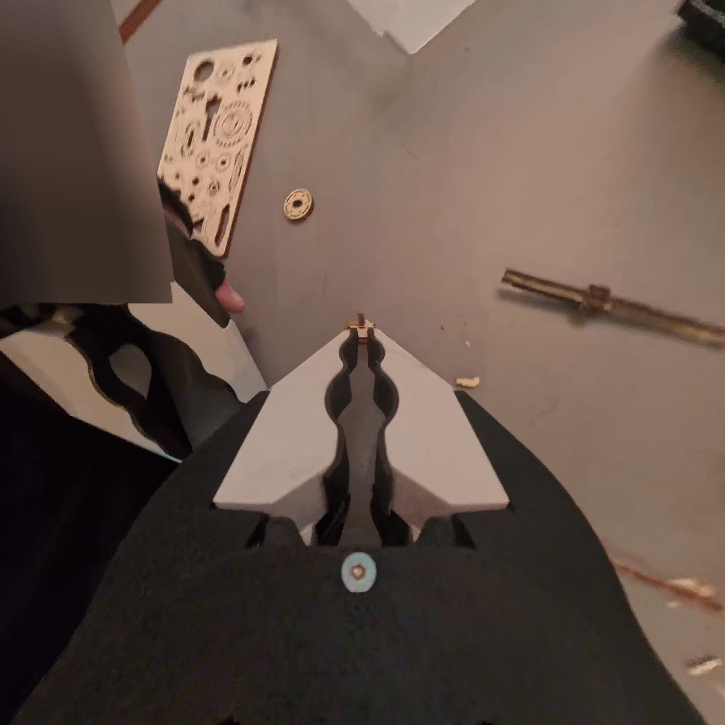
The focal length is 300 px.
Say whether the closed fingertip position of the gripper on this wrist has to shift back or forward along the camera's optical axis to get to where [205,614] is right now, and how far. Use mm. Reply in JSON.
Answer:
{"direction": "back", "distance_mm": 108}

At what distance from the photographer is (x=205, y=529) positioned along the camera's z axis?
0.059 m

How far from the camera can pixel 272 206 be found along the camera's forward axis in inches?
8.36

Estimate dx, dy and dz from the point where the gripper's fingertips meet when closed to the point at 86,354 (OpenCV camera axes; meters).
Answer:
(-0.126, 0.011, -0.015)

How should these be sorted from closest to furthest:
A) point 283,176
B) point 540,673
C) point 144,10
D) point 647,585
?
point 540,673 → point 647,585 → point 283,176 → point 144,10

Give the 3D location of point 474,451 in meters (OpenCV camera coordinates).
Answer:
(0.028, 0.022, 0.075)

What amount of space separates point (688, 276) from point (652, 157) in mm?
60

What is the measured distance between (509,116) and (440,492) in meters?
0.203

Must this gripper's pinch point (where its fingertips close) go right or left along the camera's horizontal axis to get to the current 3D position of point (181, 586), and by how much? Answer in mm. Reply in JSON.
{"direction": "left", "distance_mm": 29}

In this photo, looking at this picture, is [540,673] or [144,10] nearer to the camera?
[540,673]

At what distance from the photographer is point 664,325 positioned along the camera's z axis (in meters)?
0.130

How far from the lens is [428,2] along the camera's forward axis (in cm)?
18.5

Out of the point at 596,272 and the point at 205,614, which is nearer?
the point at 205,614

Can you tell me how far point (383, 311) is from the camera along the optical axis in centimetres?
17.8

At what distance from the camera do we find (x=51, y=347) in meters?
0.133

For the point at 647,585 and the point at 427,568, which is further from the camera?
the point at 647,585

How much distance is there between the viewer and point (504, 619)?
4.5cm

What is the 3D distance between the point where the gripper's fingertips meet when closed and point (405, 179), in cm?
10.3

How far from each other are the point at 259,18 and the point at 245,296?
22.4cm

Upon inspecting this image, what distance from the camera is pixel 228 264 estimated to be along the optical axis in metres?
0.219

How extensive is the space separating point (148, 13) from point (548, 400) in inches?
18.48

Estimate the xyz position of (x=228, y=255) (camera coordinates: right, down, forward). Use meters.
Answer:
(-0.097, -0.078, 0.220)

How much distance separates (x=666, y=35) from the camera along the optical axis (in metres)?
0.147

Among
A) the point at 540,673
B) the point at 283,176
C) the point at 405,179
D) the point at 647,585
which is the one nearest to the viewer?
the point at 540,673

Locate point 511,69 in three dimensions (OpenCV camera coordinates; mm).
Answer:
(83, -163, 170)

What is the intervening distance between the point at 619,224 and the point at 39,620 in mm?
330

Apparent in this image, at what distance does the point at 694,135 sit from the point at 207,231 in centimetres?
28.0
